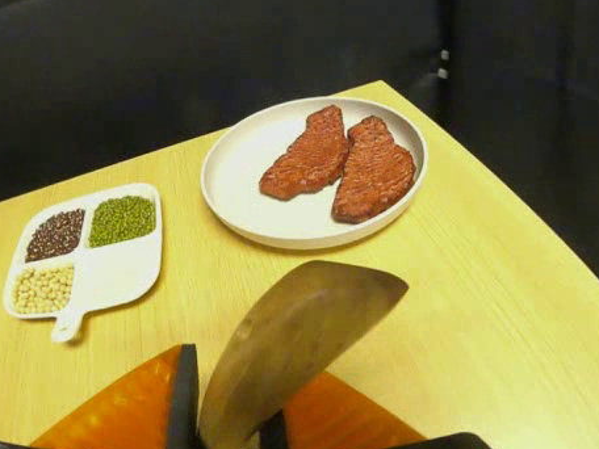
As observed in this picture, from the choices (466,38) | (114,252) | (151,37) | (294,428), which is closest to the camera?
(294,428)

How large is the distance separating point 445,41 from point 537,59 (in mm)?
178

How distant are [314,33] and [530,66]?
36.7 centimetres

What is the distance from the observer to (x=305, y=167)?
0.36 m

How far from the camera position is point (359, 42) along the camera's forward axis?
23.22 inches

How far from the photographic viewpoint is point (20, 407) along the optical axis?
23.2cm

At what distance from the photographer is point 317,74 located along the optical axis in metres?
0.60

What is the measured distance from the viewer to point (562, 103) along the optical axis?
0.57 m

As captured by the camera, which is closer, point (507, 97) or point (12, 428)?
point (12, 428)

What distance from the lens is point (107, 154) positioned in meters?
0.55

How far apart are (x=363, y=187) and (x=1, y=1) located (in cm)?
48.2

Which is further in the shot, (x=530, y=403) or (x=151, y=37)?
(x=151, y=37)

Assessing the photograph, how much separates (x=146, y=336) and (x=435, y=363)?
0.630 ft

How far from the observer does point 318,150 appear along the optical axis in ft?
1.21

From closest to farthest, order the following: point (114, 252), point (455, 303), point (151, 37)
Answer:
point (455, 303)
point (114, 252)
point (151, 37)

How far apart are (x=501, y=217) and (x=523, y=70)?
458mm

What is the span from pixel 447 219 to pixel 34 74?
50.9 centimetres

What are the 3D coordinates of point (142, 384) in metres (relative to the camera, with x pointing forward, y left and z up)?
(0.116, 0.045, -0.058)

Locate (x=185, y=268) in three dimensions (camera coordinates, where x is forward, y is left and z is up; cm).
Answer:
(31.9, 8.7, -4.1)

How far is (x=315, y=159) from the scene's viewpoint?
1.187ft

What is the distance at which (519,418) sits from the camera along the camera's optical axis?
19.2cm

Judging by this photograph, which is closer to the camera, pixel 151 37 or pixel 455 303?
pixel 455 303

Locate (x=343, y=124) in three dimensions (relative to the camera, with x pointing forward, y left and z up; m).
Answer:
(0.393, -0.044, 0.108)
